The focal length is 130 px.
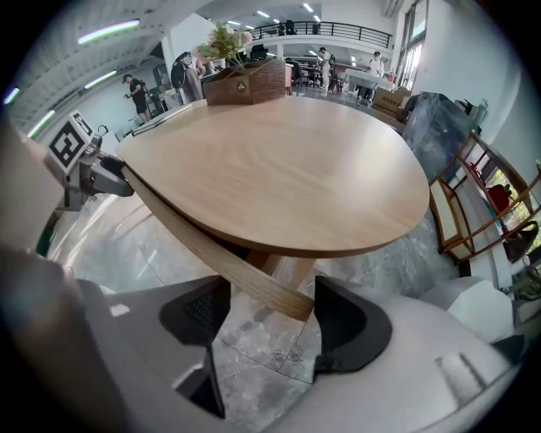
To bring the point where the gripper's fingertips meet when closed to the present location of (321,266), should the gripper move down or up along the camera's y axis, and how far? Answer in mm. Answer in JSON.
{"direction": "down", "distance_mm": 151}

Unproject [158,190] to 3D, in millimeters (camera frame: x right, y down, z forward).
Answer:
(-110, -23, 98)

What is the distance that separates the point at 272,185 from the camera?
0.259ft

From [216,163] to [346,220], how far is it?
103mm

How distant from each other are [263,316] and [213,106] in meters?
0.67

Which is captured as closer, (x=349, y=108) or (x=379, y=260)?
(x=349, y=108)

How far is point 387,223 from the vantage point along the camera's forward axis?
2.43 inches

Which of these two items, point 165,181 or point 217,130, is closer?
point 165,181

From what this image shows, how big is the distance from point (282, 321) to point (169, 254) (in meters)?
0.56

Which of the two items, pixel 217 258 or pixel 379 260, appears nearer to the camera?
pixel 217 258

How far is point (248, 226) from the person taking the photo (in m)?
0.06

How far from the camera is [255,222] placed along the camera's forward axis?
0.07 metres

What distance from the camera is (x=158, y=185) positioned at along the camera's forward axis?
9.1 centimetres

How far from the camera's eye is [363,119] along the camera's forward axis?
0.636ft

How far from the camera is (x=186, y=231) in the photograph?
0.08 meters

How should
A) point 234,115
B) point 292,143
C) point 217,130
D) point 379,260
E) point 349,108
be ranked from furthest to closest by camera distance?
point 379,260 → point 349,108 → point 234,115 → point 217,130 → point 292,143

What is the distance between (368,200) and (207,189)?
0.11 meters

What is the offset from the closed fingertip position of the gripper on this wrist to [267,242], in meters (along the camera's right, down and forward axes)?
(0.005, -0.040, -0.048)

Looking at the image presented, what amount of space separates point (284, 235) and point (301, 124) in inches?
6.39

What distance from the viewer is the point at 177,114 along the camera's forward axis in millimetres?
303

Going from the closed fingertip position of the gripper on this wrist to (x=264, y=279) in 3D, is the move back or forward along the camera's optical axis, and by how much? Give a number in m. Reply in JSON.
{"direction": "back", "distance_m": 0.034}

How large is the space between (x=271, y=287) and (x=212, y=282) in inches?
1.44

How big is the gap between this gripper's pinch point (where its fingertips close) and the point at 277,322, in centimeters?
39.7

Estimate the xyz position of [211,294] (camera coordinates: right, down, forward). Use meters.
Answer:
(-0.034, 0.045, 0.061)

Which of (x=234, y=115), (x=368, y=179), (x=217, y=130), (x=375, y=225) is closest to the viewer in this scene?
(x=375, y=225)

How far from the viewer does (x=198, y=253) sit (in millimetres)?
80

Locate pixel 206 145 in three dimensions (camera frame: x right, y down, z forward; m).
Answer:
(-0.070, -0.075, 0.119)
